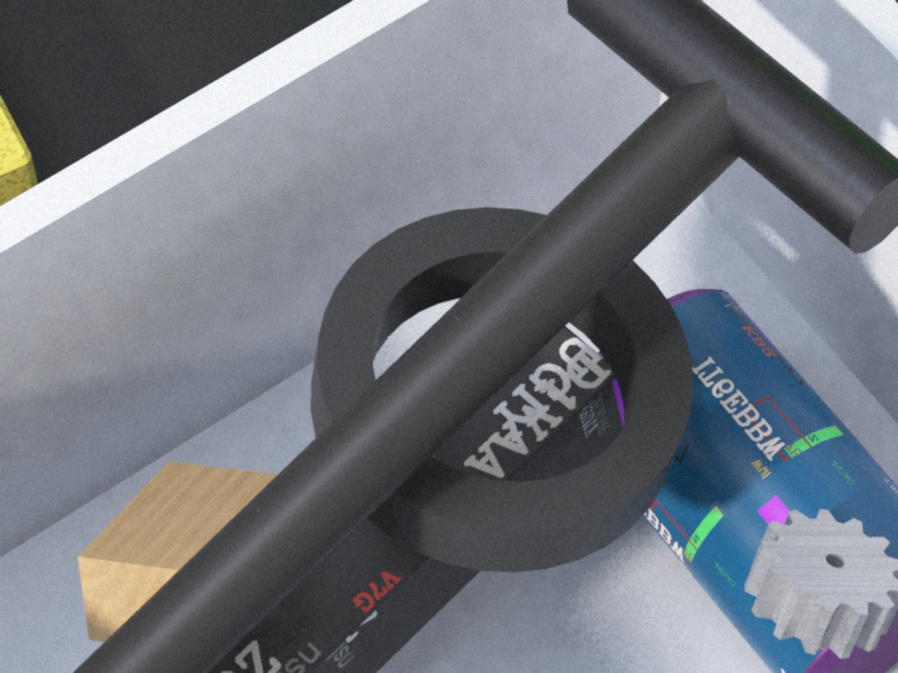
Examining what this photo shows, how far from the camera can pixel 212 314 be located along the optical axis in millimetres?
861

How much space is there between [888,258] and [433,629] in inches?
7.20

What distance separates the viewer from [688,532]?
852 millimetres

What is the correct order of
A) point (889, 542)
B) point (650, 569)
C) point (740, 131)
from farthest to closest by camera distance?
point (650, 569) > point (889, 542) > point (740, 131)

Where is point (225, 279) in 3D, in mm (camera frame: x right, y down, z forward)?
(-67, -17, 848)

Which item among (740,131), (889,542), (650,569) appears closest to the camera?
(740,131)

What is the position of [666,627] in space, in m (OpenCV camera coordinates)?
(0.068, 0.092, 0.886)

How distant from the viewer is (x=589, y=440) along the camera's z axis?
84.3cm

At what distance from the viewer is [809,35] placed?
0.826 m

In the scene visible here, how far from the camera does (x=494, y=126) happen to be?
88.2 centimetres

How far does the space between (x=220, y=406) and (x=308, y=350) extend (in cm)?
3.5

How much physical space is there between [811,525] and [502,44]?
17.1cm

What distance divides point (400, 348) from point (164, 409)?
3.47 inches

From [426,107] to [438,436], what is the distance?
0.136 meters

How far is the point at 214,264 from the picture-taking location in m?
0.837

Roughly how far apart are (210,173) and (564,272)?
0.369 feet

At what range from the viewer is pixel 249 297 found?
2.845 feet

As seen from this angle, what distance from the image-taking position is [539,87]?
0.881m

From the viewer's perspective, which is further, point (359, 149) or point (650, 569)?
point (650, 569)

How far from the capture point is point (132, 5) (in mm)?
1002

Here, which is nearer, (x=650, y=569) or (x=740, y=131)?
(x=740, y=131)

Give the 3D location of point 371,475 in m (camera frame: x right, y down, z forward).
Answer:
(-0.020, 0.037, 0.741)

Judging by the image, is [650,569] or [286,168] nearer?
[286,168]
